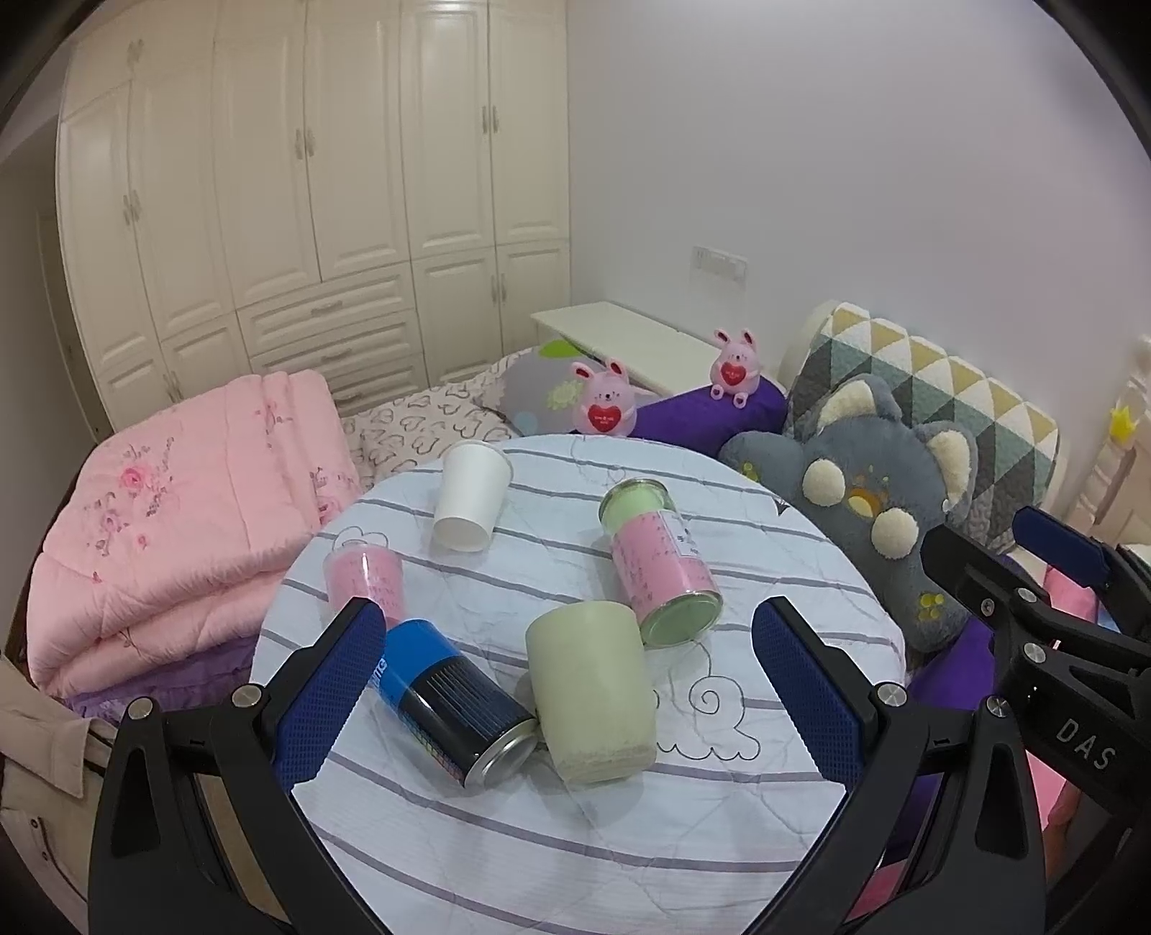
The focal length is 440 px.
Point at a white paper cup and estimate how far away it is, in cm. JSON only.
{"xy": [471, 500], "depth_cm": 38.3}
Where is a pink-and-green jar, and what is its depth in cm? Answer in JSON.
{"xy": [658, 568], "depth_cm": 30.8}
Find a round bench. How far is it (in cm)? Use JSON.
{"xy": [539, 849], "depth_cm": 19.5}
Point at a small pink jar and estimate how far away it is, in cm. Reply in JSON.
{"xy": [364, 580], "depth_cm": 30.3}
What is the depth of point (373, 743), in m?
0.247
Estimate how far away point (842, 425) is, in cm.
77.1
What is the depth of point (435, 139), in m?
1.403
